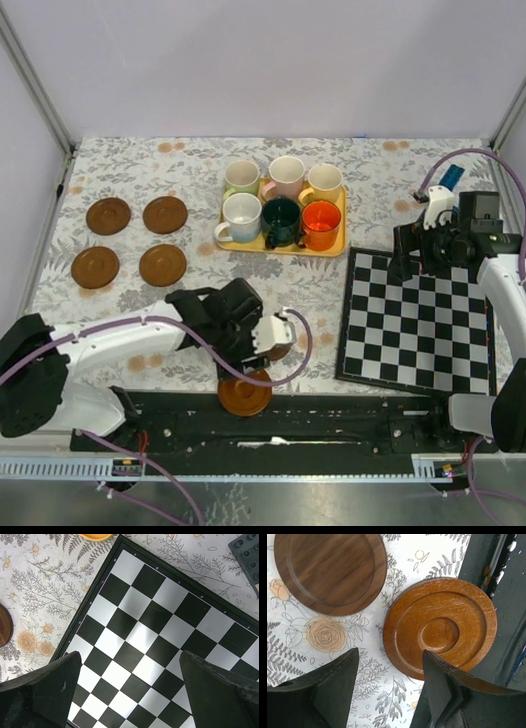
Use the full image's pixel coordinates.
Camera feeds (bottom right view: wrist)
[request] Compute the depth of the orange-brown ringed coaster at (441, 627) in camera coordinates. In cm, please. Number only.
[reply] 16.9
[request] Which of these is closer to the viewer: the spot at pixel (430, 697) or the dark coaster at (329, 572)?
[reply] spot at pixel (430, 697)
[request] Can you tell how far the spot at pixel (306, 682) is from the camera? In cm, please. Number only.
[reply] 7.7
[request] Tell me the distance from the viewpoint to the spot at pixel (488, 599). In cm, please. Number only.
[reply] 15.4
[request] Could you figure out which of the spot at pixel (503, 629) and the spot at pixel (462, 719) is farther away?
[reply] spot at pixel (503, 629)
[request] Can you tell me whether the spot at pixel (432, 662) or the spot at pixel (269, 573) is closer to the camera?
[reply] spot at pixel (432, 662)
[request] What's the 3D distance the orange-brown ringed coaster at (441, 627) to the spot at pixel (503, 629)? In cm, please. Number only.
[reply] 6.7
